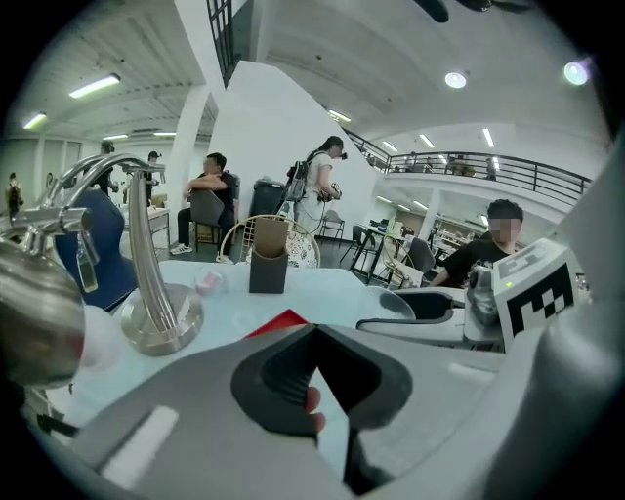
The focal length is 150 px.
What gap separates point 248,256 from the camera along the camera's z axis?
2.542 feet

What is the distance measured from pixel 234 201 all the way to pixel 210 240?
0.63 meters

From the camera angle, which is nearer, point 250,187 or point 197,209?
point 197,209

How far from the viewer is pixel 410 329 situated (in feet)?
0.32

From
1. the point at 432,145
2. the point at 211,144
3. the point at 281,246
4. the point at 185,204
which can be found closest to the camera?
the point at 281,246

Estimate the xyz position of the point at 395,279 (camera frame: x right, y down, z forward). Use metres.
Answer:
(1.220, 0.428, 2.043)

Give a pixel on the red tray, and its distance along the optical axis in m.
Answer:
(285, 322), 0.256 m

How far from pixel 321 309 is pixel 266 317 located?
0.12 metres

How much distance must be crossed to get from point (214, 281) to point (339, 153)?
1.54 metres

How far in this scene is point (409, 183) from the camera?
3.84 meters

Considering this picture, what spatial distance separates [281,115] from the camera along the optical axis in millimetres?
2204

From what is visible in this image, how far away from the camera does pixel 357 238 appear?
2.26 meters

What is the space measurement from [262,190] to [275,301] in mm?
2165

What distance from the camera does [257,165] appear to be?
7.891 ft

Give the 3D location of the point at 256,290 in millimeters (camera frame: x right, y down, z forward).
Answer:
(-129, 87, 311)

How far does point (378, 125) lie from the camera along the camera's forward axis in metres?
4.27

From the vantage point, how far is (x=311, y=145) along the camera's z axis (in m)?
2.61

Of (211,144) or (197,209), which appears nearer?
(197,209)
